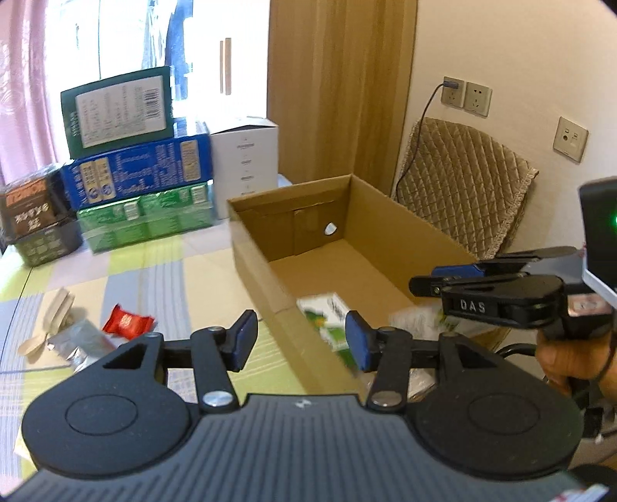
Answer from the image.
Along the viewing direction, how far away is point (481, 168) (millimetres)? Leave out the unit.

623

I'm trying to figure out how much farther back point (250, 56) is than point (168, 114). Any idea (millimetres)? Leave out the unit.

266

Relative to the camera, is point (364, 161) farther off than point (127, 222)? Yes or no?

yes

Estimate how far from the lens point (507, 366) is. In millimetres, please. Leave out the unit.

63

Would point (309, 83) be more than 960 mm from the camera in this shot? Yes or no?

no

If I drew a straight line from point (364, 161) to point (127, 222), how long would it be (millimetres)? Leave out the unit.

728

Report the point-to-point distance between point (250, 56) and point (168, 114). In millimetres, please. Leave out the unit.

416

